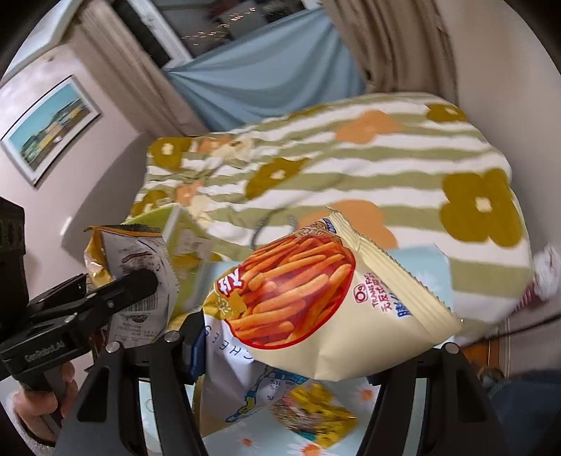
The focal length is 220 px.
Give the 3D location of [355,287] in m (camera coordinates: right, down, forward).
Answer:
(0.024, 0.016, 0.066)

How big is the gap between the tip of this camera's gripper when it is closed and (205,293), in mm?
288

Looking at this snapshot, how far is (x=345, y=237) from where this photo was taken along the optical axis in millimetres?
85

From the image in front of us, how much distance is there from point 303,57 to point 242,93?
49.4 centimetres

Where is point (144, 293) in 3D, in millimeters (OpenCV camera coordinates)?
(-92, 37, 122)

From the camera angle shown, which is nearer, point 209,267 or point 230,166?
point 209,267

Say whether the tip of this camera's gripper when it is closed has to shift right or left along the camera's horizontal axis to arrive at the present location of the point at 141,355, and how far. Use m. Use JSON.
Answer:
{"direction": "left", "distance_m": 0.057}

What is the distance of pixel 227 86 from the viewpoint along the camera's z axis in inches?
46.74

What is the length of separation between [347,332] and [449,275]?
24.5 centimetres

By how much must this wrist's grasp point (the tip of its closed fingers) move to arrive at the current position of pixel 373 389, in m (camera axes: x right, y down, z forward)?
(0.104, 0.134, 0.053)

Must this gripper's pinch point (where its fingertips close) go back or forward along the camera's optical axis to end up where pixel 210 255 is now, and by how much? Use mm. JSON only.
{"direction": "forward", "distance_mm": 273}

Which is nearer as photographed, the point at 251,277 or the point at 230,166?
the point at 251,277

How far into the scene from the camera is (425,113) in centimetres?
62.5

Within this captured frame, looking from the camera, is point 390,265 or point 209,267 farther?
point 209,267

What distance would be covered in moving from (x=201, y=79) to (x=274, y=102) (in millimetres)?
563

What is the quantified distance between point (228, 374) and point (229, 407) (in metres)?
0.02

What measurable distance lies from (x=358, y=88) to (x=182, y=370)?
1.52 m

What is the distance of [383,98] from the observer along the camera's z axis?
2.577 feet

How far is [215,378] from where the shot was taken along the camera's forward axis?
7.3 cm

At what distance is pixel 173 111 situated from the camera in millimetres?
1172

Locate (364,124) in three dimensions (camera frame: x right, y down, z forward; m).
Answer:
(0.331, -0.452, 0.720)

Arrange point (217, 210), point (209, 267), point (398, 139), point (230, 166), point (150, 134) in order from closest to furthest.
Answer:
point (209, 267), point (398, 139), point (217, 210), point (230, 166), point (150, 134)

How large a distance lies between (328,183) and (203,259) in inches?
17.44

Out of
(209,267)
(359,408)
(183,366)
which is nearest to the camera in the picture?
(183,366)

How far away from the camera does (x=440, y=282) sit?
0.21 meters

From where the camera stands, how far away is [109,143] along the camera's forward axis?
1092 mm

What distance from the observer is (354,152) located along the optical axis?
26.27 inches
